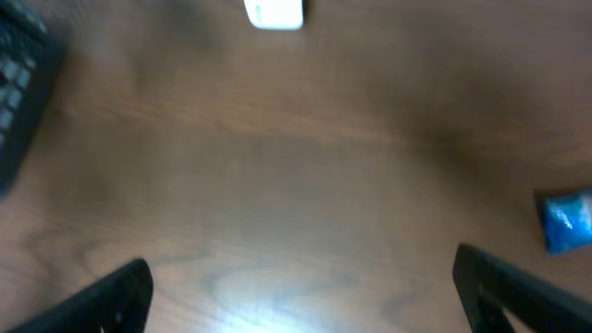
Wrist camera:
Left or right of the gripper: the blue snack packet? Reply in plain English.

right

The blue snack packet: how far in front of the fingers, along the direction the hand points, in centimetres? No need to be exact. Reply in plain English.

Looks like 21 cm.

